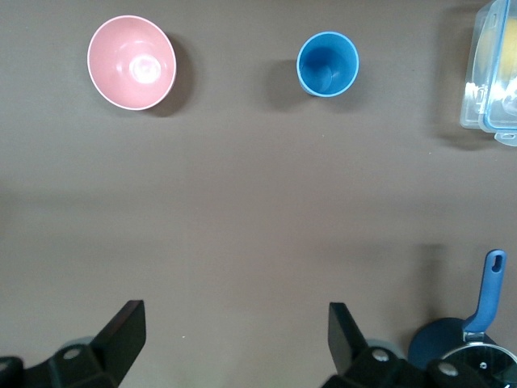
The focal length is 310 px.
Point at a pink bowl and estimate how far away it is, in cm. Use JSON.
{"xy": [132, 58], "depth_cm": 50.9}
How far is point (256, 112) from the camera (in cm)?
53.3
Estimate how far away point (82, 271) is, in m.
0.599
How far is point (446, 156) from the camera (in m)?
0.541
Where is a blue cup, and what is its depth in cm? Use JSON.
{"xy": [327, 64], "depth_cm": 50.4}
